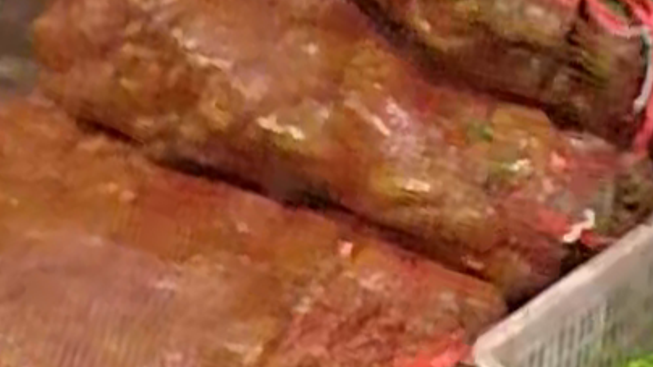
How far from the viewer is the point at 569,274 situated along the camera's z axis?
3.684 feet

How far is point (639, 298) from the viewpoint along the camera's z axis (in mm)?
1118

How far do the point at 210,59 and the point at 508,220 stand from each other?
0.371 m

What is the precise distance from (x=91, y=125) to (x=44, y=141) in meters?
0.057

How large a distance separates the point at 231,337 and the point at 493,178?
11.63 inches

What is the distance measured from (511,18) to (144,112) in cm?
47.7

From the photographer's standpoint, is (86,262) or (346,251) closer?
(346,251)

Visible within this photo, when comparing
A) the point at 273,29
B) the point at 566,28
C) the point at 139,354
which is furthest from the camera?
the point at 273,29

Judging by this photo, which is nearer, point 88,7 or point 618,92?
point 618,92

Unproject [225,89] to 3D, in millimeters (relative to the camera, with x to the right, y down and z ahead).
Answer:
(-104, -97, 1301)

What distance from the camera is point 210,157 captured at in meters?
1.357

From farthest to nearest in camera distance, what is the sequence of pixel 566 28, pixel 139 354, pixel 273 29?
pixel 273 29 → pixel 139 354 → pixel 566 28

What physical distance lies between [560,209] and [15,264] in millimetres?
579

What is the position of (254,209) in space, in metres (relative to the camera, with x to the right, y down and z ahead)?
(-0.076, 0.028, 1.331)

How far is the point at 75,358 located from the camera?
125.4 centimetres

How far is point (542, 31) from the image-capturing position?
1099mm

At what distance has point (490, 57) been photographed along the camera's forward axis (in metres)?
1.159

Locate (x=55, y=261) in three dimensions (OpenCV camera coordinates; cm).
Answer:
(-29.0, 8.4, 136.0)

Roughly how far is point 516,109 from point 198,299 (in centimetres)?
37.3

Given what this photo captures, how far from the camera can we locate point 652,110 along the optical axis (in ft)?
3.558

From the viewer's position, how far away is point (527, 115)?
3.761 ft

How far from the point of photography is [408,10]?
1.197 m
